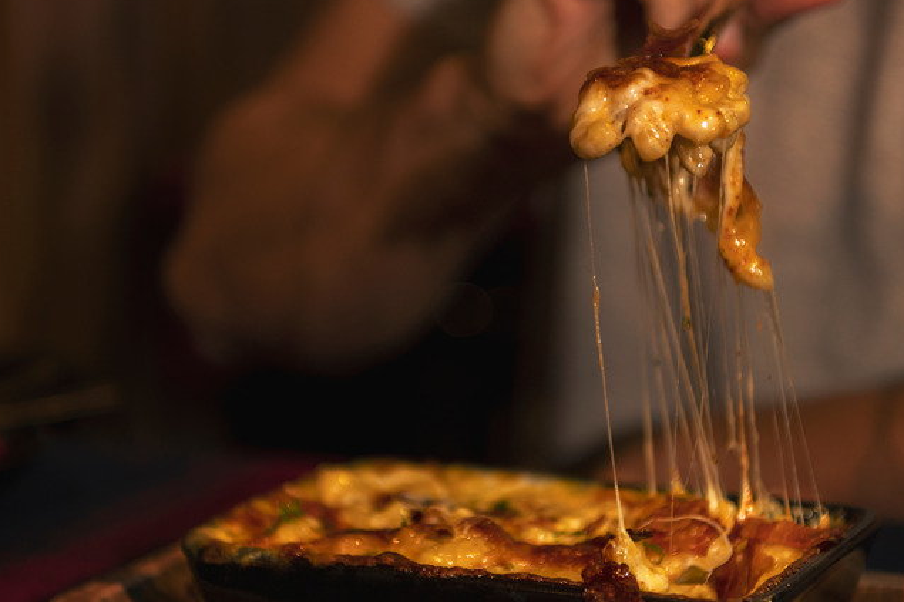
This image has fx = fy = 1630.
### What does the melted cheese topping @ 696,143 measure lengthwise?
approximately 0.075 meters

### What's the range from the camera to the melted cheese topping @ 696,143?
approximately 0.447 meters

